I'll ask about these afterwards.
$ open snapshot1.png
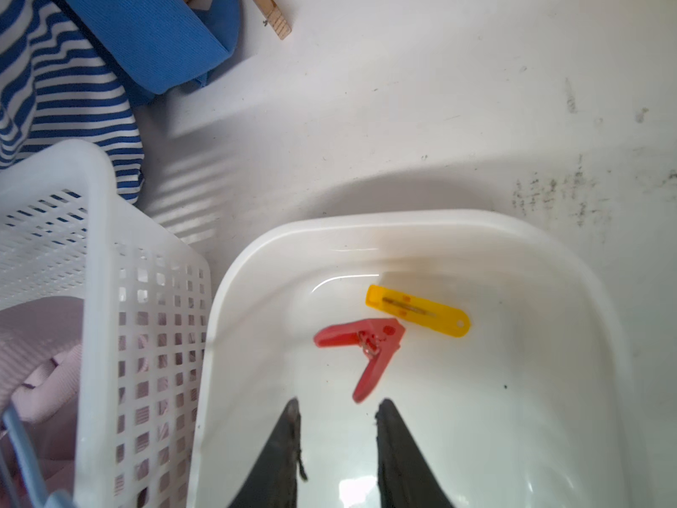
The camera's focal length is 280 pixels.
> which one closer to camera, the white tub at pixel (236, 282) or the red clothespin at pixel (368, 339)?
The white tub
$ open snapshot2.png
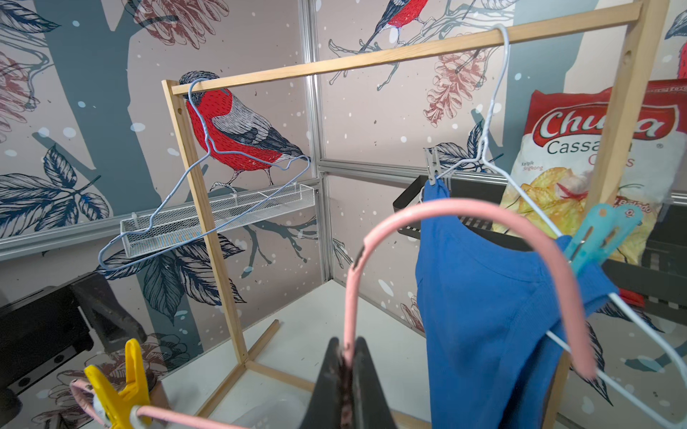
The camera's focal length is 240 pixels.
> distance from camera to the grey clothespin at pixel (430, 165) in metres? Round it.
Around 0.38 m
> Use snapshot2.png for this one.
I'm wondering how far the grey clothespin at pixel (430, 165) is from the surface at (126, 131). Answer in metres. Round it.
Around 0.62 m
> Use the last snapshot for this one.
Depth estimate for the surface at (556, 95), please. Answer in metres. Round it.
Around 0.38 m
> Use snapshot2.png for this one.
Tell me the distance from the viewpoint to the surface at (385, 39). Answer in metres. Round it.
Around 0.59 m
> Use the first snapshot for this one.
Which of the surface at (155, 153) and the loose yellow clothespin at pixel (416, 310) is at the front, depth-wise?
The loose yellow clothespin at pixel (416, 310)
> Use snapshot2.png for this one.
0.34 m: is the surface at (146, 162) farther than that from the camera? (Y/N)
Y
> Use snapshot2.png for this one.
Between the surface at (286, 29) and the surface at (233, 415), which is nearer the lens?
The surface at (233, 415)
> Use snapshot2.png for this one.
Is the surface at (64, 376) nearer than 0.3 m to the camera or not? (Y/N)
N
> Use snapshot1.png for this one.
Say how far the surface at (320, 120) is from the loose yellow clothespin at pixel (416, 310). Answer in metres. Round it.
Around 0.15 m
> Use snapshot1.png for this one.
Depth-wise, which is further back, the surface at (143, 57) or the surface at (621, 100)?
The surface at (143, 57)
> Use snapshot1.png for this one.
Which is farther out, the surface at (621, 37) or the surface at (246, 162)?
The surface at (246, 162)
